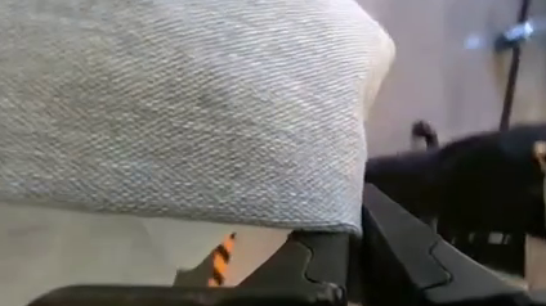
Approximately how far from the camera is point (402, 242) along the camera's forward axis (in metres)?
0.07

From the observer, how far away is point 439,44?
64.48 inches

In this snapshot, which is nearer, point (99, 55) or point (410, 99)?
point (99, 55)

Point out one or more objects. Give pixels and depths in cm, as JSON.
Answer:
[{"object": "denim", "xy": [142, 62], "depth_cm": 8.5}]

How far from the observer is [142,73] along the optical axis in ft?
0.28

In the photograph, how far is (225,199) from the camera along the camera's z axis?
0.08m

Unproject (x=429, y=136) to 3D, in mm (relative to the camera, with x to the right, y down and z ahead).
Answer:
(591, -61, 1536)

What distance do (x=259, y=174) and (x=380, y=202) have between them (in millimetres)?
27

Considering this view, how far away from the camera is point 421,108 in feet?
5.18

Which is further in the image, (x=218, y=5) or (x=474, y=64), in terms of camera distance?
(x=474, y=64)

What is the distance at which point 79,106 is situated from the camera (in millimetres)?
83

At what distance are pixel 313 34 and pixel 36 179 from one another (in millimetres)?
64

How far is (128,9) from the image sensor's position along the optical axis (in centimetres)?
8.8

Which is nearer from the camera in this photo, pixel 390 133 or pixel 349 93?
pixel 349 93

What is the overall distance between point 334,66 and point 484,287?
0.06 m

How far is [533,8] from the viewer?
2041 mm

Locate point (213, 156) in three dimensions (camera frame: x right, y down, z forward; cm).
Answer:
(-1.2, 0.1, 8.3)
